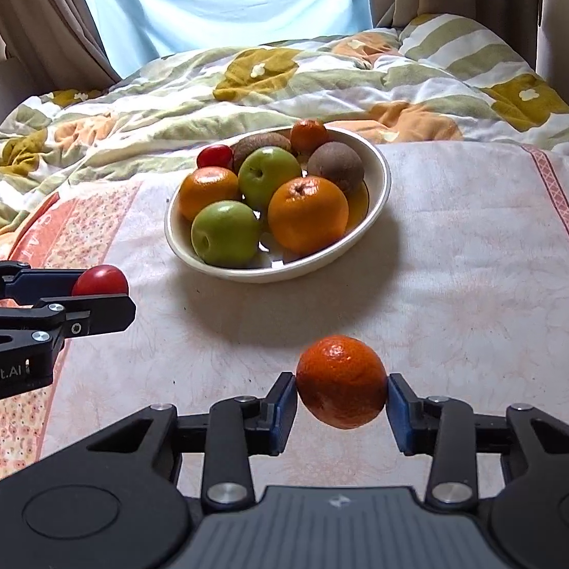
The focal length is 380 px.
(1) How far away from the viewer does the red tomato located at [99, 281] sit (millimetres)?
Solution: ~166 mm
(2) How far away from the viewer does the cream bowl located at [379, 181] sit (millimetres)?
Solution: ~316 mm
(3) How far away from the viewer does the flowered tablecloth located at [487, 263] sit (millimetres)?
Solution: ~286 mm
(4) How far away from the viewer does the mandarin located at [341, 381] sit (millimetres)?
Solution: ~131 mm
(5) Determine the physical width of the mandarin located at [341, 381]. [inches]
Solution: ~1.3 in
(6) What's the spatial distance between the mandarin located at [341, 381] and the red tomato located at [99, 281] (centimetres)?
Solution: ~13.1 cm
